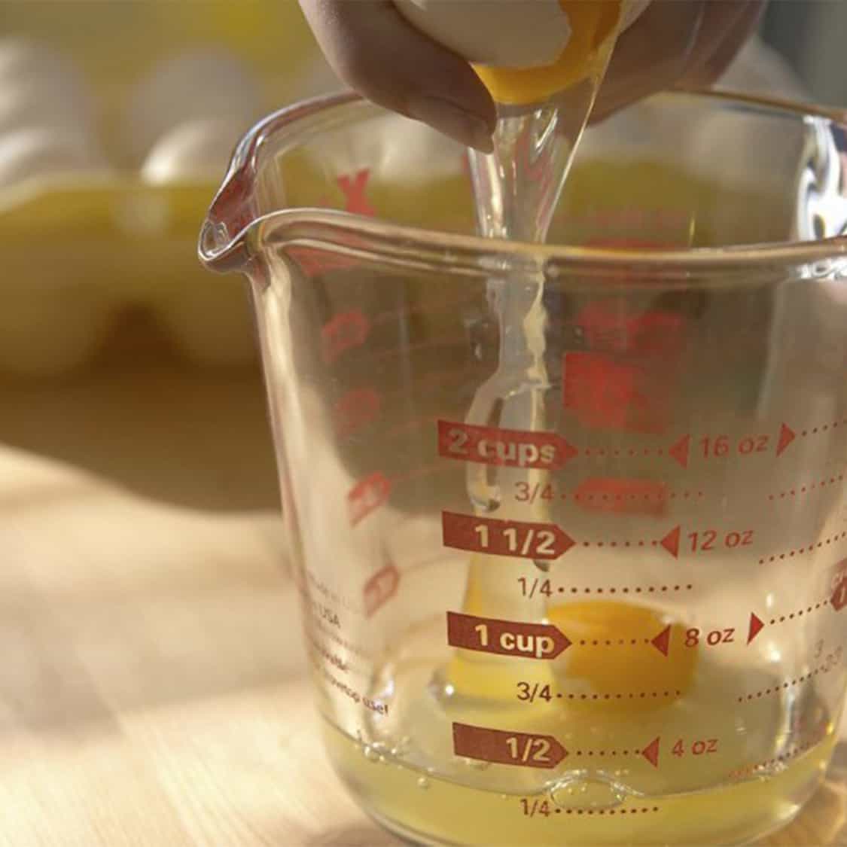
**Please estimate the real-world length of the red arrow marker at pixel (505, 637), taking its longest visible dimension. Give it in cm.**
approx. 2.3 cm

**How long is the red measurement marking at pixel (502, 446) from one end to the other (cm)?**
approx. 2.5 cm

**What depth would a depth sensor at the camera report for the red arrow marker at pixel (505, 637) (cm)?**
approx. 39.6 cm

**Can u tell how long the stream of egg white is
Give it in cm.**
approx. 11.4 cm

